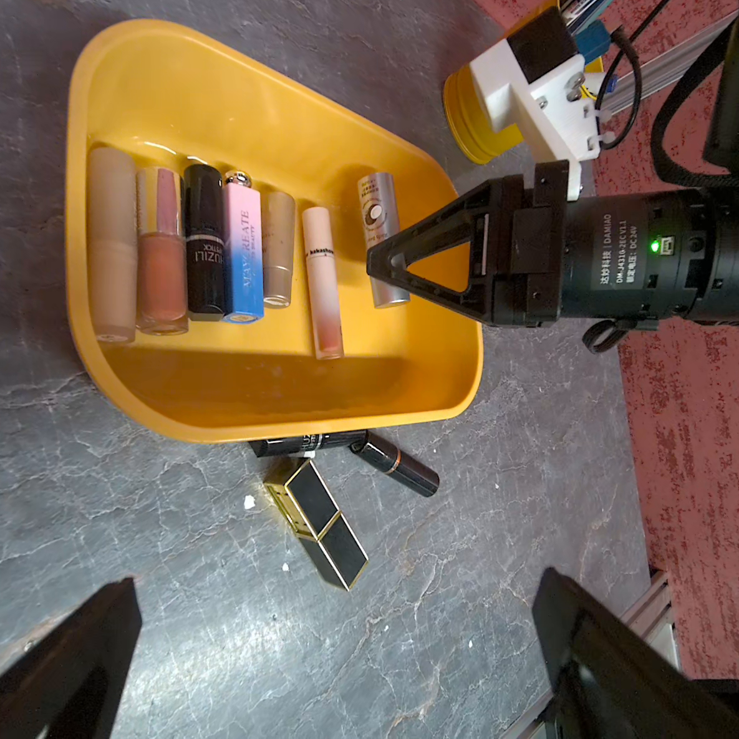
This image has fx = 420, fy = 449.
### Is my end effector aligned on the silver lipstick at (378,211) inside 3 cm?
No

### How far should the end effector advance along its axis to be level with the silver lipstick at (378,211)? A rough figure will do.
About 8 in

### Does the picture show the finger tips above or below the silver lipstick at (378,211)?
Below

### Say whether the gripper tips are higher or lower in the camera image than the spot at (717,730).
Higher

